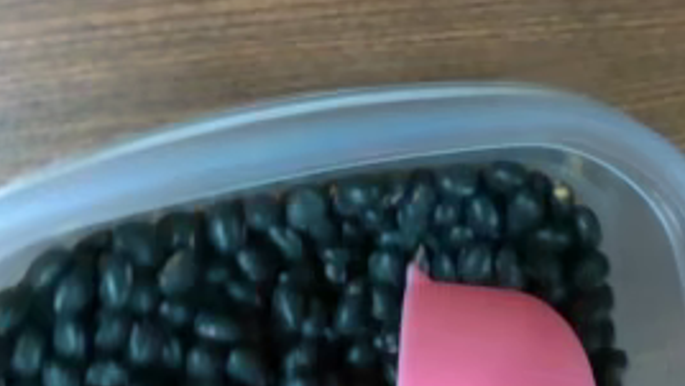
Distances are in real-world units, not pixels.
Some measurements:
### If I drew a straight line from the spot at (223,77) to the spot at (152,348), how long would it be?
Around 8 cm.

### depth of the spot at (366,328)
Around 20 cm.

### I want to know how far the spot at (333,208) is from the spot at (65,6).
Around 9 cm.

